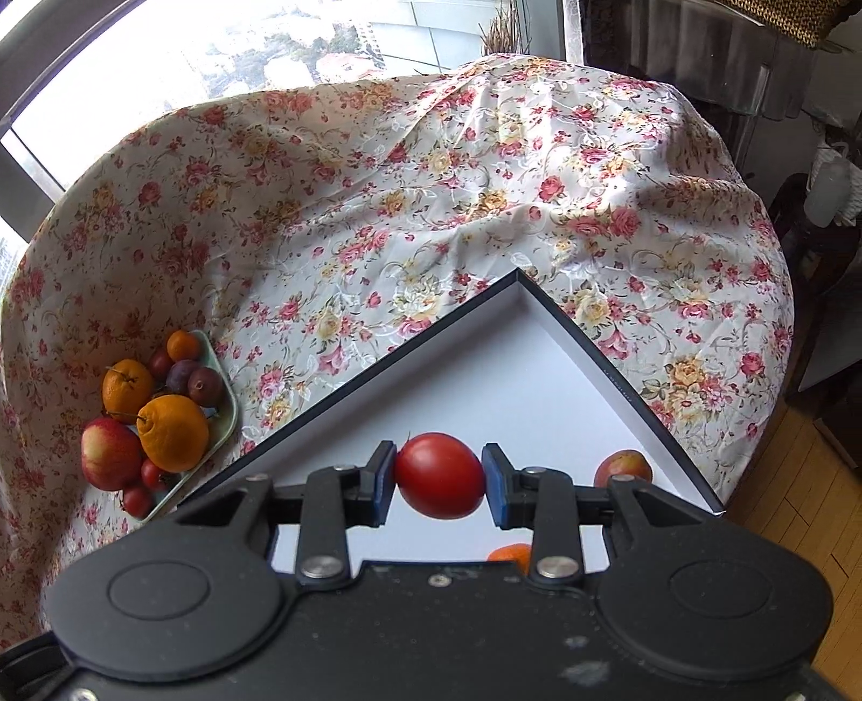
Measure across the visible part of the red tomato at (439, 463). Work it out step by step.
Physical span ~ 2.8 cm
Edge pixels: (439, 432), (439, 519)
Span in pixels = 519 - 432 = 87 px
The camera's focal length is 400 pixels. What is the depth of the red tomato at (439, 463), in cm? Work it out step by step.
Distance from the camera = focal length * physical span / span in pixels = 400 * 2.8 / 87 = 12.9 cm
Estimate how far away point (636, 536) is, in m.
0.061
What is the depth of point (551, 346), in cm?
28.3
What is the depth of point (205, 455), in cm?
30.1
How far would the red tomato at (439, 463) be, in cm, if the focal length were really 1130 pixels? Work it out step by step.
Distance from the camera = focal length * physical span / span in pixels = 1130 * 2.8 / 87 = 36.4 cm
